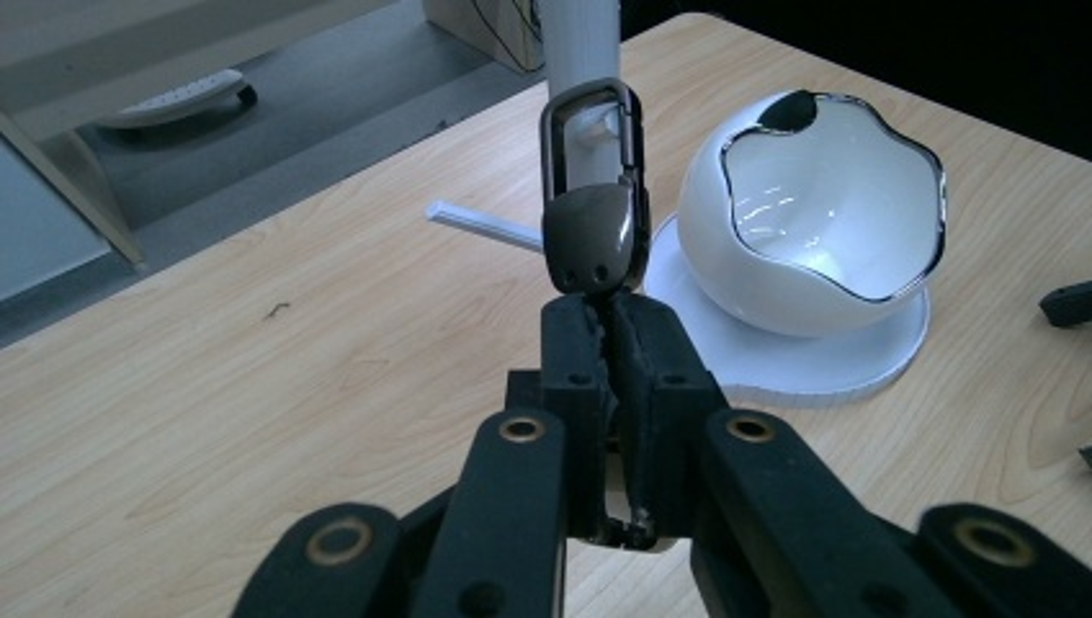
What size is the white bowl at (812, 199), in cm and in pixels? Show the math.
Actual span ≈ 13.4 cm
Edge pixels: (678, 213), (943, 213)
Span in pixels = 943 − 678 = 265 px
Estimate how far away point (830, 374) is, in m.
0.301
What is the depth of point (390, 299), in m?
0.378
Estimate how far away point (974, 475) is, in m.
0.275
